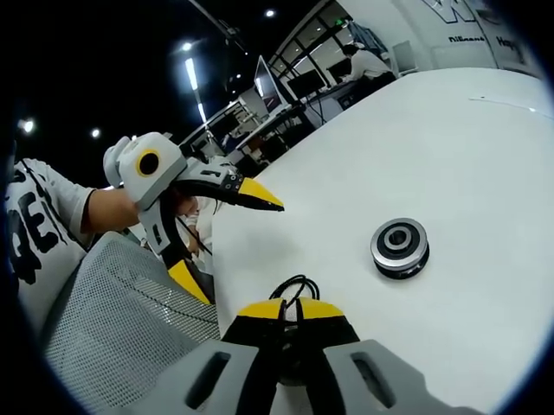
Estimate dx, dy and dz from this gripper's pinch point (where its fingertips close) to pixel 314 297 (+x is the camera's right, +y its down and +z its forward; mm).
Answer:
(19, 5, 7)

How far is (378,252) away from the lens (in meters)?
0.109

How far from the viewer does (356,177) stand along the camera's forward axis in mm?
225

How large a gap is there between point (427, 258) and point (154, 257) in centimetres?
32.4

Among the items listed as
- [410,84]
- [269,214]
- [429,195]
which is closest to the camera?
[429,195]

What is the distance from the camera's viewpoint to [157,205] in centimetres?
16.5

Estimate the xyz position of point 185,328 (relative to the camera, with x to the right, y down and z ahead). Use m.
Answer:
(-0.124, 0.143, 0.170)

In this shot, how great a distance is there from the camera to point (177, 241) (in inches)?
6.20

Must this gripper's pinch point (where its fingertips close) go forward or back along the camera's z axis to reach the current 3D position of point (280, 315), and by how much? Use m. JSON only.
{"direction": "back", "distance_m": 0.042}

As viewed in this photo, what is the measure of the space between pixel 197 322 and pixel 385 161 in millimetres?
325

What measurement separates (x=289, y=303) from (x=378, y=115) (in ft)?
1.429

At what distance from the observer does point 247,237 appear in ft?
0.923

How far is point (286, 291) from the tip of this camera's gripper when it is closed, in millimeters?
32

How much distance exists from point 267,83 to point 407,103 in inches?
22.08

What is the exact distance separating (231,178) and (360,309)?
0.167m

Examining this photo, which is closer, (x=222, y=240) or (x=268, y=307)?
(x=268, y=307)

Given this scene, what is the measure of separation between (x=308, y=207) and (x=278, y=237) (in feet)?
0.181

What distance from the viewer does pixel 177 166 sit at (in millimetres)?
172

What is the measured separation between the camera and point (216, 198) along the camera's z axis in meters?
0.198

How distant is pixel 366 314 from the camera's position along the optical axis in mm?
98

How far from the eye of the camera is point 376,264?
0.377ft

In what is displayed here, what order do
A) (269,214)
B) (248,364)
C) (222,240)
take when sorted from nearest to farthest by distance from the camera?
(248,364) < (269,214) < (222,240)

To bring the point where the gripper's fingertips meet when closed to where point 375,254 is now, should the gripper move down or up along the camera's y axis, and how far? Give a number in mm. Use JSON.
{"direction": "up", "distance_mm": 34}

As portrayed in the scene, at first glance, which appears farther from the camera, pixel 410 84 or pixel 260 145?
pixel 260 145

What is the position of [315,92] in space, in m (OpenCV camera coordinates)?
(0.415, -1.663, 2.127)

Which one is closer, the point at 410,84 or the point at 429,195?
the point at 429,195

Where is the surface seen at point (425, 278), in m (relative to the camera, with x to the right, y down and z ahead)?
(0.091, 0.043, 0.088)
